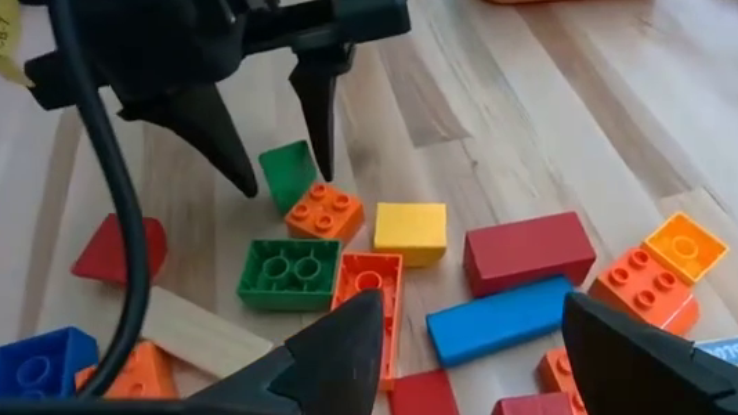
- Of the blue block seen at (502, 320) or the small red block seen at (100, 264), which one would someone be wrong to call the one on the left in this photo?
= the blue block
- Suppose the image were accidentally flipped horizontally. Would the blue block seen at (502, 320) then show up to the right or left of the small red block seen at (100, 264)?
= left
